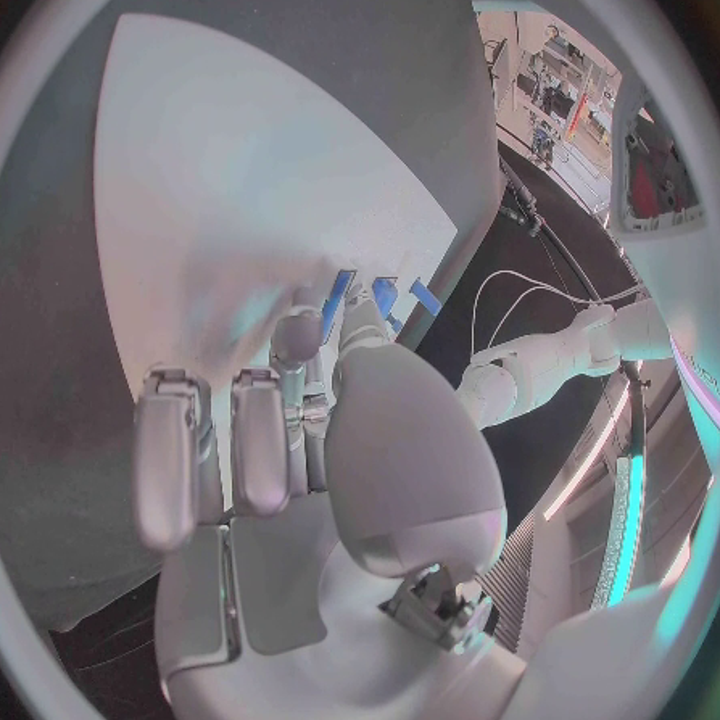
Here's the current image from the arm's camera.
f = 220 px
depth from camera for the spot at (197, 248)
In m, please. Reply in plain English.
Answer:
That's 0.065 metres.
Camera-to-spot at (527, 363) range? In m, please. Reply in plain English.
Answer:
I'd estimate 0.329 metres.
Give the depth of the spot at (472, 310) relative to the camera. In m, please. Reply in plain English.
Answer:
Somewhere near 0.707 metres.
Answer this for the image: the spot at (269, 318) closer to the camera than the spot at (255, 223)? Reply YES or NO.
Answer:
NO.
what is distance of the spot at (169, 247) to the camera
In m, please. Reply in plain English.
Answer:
Estimated at 0.055 metres.
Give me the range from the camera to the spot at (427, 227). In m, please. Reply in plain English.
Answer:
0.218 metres, roughly.
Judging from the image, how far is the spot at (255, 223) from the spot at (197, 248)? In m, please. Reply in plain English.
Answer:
~0.027 metres
